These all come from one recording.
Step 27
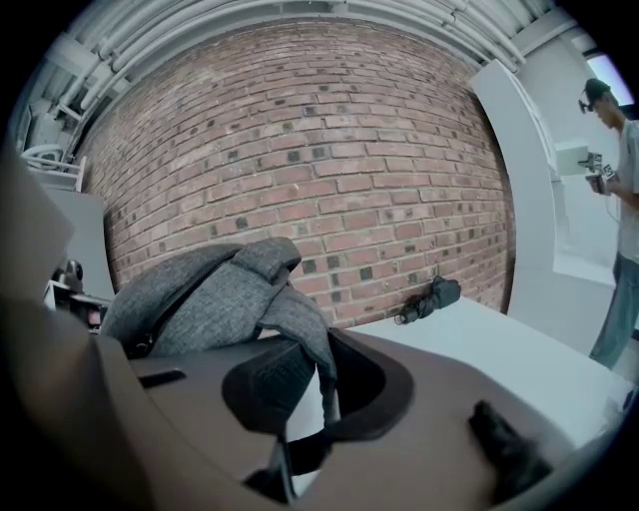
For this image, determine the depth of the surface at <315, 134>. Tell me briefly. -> Maybe 16.3 in.
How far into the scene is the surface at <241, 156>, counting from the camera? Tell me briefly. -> 15.9 in from the camera.
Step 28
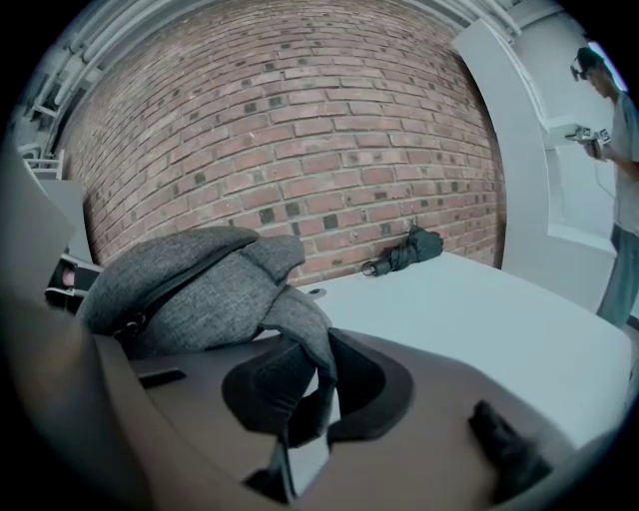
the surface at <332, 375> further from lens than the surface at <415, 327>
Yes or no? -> No
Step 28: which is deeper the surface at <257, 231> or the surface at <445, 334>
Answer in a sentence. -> The surface at <257, 231> is farther.
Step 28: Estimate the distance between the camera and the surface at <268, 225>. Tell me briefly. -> Around 16.6 in.
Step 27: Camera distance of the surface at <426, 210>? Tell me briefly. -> About 18.7 in from the camera.
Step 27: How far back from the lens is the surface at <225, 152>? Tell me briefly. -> 15.6 in.
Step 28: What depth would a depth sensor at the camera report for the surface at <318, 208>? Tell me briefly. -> 16.9 in or so.
